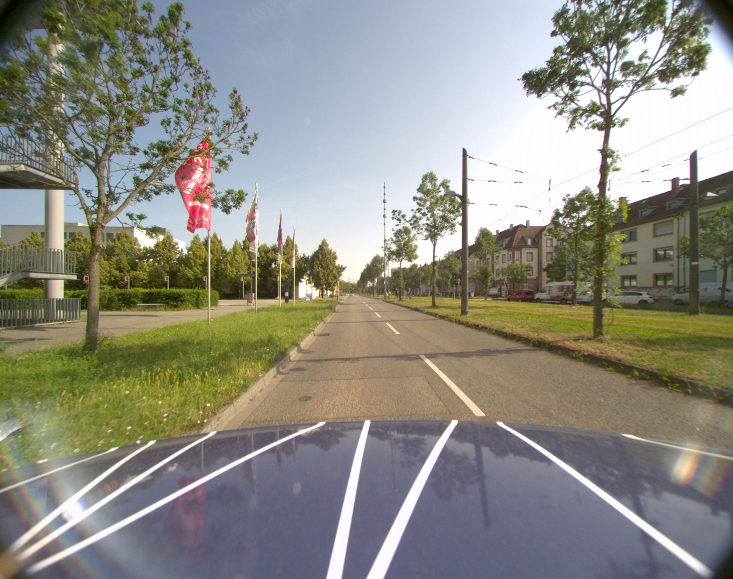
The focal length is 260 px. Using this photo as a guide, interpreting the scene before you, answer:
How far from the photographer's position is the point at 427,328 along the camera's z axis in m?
11.2

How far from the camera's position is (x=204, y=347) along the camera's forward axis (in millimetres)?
6664

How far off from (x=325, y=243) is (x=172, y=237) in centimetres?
3104

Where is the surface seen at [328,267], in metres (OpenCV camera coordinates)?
(-7.24, -4.49, 47.06)

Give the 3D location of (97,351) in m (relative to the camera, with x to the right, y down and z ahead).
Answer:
(-5.96, 1.30, 5.66)

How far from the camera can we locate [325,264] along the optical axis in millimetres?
45814

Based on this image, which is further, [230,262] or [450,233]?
[230,262]

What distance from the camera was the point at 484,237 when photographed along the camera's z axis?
32.1 meters

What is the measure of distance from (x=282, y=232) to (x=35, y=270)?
12745mm

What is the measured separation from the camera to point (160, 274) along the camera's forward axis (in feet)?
148

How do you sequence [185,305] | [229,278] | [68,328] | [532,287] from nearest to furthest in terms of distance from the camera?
[68,328], [185,305], [229,278], [532,287]

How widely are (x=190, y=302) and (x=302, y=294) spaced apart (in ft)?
142

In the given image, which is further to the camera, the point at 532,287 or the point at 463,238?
the point at 532,287

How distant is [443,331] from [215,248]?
5081cm

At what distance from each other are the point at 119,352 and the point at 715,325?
21.4 meters

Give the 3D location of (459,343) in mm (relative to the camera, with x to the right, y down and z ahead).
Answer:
(2861, 1575, 8001)

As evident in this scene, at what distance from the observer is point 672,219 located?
30.4 metres

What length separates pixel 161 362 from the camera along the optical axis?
5.40 m

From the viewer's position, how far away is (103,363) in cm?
511

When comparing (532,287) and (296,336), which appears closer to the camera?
(296,336)

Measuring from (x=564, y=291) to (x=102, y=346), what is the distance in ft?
111

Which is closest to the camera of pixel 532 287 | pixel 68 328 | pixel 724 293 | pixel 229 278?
pixel 68 328

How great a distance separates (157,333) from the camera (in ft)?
30.1
